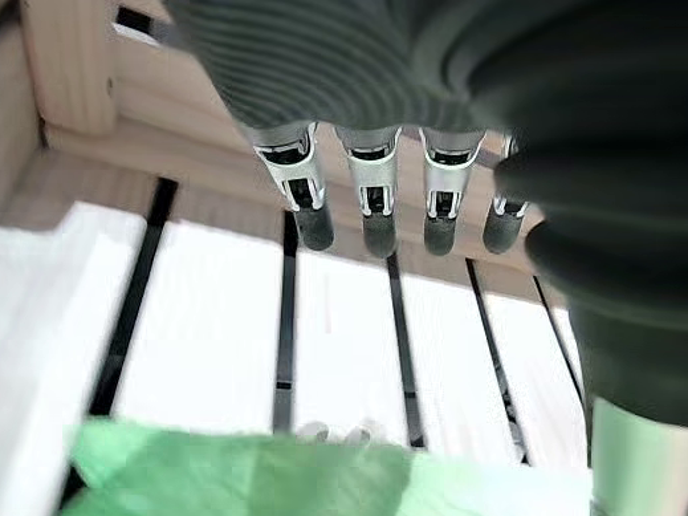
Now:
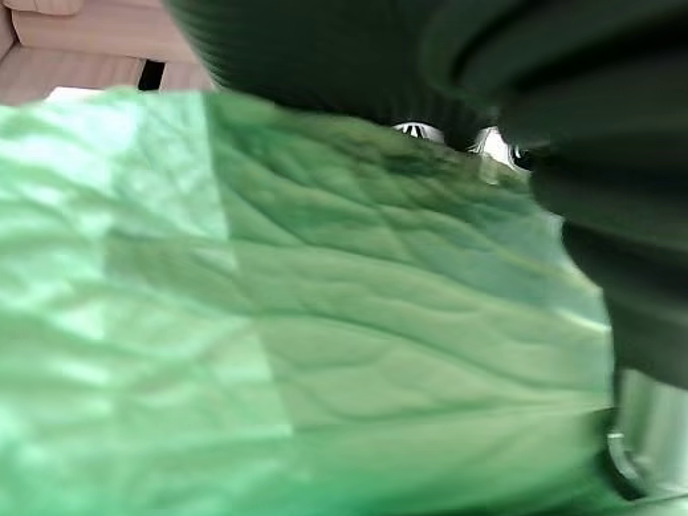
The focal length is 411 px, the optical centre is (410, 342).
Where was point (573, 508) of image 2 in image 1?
out of view
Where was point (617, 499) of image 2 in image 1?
out of view
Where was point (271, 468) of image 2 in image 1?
out of view
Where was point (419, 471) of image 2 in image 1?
out of view
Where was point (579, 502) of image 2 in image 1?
out of view
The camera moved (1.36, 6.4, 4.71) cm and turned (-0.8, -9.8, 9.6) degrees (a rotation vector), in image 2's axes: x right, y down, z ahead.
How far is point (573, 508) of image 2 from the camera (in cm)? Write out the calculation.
Same point in image 1: out of view, so can't triangulate
Depth by eye ≈ 9.1 cm
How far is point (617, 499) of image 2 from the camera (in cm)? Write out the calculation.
Same point in image 1: out of view, so can't triangulate
Depth by eye ≈ 9.3 cm
